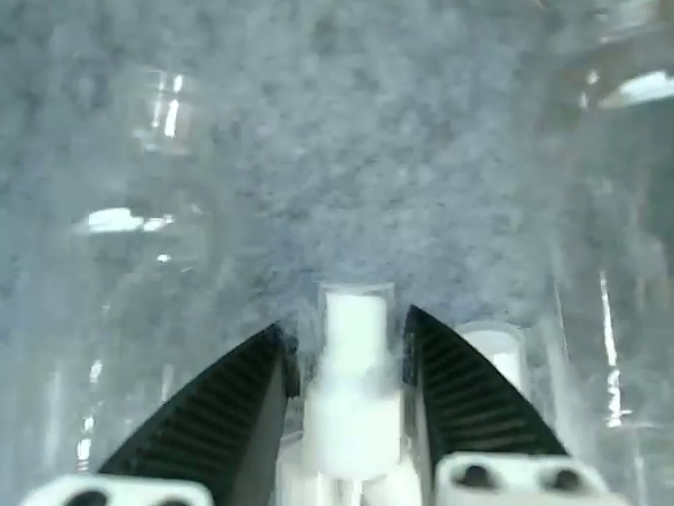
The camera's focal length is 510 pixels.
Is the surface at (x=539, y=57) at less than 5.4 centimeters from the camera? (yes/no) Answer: no
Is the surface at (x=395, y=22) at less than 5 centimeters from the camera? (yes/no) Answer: no
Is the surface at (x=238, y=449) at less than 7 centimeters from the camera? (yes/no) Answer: no
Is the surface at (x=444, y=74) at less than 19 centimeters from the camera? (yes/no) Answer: yes
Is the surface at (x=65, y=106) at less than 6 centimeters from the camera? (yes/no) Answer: no
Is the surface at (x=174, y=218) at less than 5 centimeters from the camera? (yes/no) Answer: no
